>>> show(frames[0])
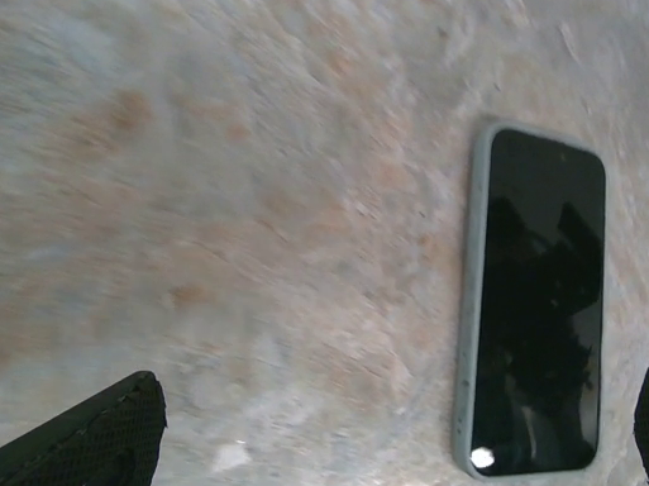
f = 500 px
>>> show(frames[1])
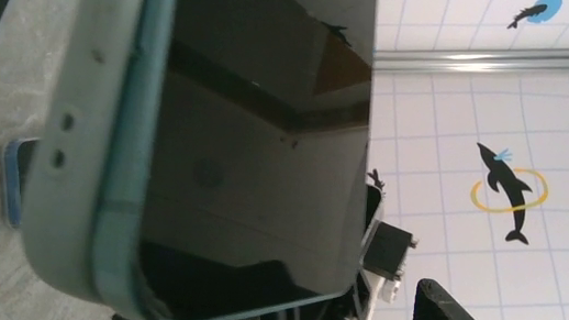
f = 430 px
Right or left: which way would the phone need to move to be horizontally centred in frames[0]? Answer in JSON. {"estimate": "left"}
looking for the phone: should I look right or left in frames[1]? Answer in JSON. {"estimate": "left"}
